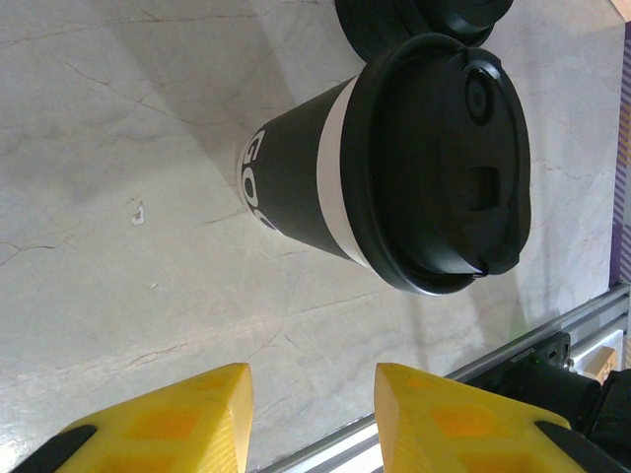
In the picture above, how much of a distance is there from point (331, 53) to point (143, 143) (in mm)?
127

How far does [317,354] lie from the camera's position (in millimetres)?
253

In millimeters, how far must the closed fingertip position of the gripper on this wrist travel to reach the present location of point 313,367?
167

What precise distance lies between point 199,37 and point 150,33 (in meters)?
0.02

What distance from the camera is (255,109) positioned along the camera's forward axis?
0.699 feet

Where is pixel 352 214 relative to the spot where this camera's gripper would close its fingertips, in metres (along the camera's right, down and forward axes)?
(0.012, -0.042, 0.021)

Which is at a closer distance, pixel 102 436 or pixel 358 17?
pixel 102 436

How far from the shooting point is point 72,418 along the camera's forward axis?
6.99 inches

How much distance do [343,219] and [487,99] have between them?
0.207 ft

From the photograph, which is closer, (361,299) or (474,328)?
(361,299)

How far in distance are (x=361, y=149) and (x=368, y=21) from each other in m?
0.15

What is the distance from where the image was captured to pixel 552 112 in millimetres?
397

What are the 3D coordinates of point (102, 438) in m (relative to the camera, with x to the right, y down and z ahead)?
(-0.033, 0.031, 0.060)

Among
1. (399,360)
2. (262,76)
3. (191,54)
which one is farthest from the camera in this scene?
(399,360)

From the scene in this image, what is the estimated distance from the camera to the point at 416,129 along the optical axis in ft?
0.34

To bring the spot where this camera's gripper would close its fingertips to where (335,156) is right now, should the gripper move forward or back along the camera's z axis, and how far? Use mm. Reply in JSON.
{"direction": "forward", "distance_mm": 25}

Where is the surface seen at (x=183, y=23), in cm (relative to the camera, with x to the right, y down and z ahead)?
(-6.2, -10.5, 18.7)

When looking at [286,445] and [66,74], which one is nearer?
[66,74]

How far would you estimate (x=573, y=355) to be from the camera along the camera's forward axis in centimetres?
48.3

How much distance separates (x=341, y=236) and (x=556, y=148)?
39.1 centimetres

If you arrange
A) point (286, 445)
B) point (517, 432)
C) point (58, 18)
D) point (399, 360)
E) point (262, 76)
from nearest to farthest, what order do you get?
point (517, 432)
point (58, 18)
point (262, 76)
point (286, 445)
point (399, 360)

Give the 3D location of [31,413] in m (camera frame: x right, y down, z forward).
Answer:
(-0.121, 0.077, 0.167)

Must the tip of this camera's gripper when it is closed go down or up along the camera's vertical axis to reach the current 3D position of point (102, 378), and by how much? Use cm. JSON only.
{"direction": "down", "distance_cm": 3.2}

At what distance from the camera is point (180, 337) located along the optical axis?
0.660 feet

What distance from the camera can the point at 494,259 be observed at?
0.406 feet

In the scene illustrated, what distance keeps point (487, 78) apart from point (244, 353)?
0.594ft

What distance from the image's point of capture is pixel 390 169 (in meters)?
0.11
